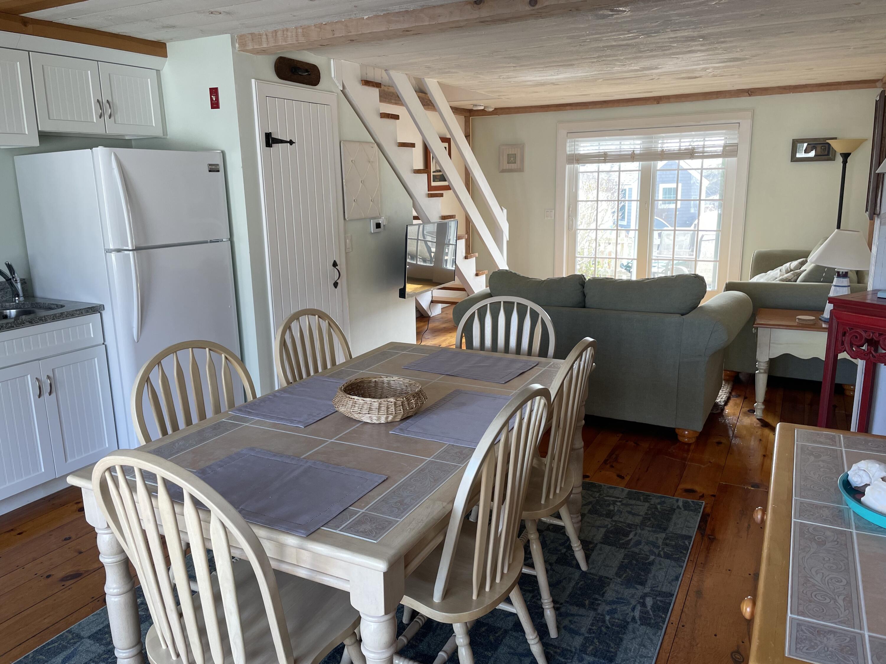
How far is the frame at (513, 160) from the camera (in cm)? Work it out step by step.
Edges: (511, 144), (511, 172)
True size ≈ 32.5 cm
Apparent size = 172 − 144 = 28 px
Focal length ≈ 670 px
Distance = focal length × true size ÷ apparent size = 670 × 32.5 ÷ 28 = 777.7 cm
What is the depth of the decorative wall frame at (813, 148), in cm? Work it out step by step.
Edges: (791, 153), (835, 151)
True size ≈ 43.7 cm
Apparent size = √((835 − 791)² + (153 − 151)²) = 44 px
Distance = focal length × true size ÷ apparent size = 670 × 43.7 ÷ 44 = 665.4 cm
